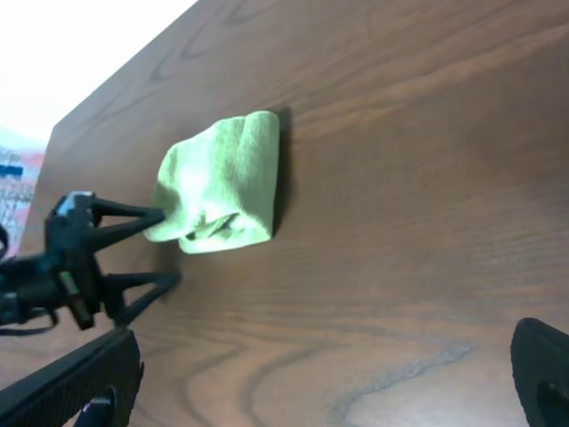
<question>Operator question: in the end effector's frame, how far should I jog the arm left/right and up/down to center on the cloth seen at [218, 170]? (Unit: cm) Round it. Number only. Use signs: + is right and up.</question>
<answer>(-9, -4)</answer>
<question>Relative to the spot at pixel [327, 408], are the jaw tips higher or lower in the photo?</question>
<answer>higher</answer>
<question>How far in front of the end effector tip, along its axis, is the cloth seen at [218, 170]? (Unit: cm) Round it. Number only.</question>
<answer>25</answer>
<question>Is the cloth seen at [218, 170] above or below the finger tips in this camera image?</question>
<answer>above</answer>
